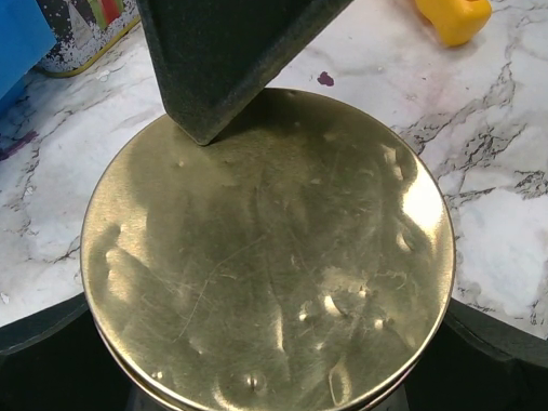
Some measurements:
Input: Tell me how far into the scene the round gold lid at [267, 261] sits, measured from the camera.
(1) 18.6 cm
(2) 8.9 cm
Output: (2) 8.9 cm
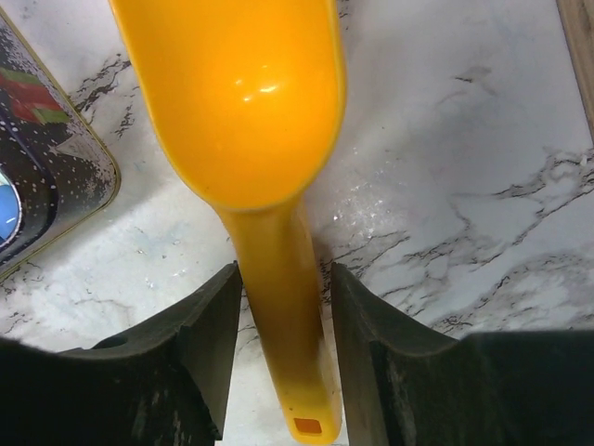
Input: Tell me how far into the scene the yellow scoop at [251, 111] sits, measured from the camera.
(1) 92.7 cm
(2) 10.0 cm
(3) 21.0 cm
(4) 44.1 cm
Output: (2) 10.0 cm
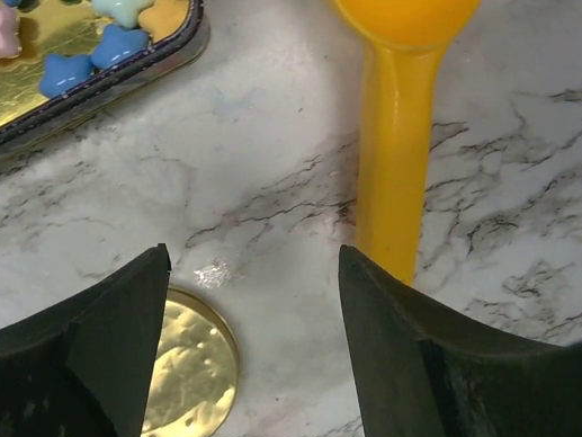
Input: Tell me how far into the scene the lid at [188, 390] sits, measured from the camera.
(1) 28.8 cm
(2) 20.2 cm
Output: (2) 20.2 cm
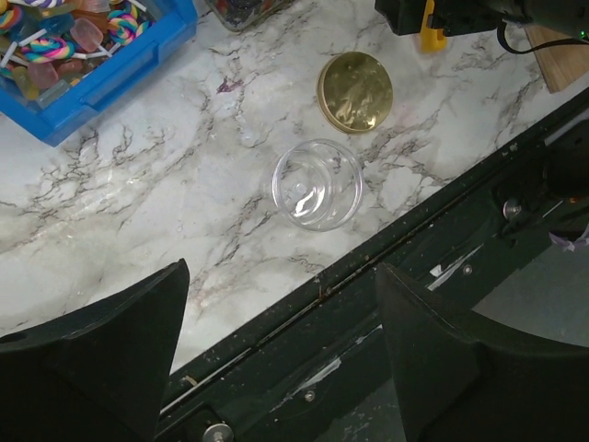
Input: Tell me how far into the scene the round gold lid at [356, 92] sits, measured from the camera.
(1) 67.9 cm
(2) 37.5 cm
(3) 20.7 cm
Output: (2) 37.5 cm
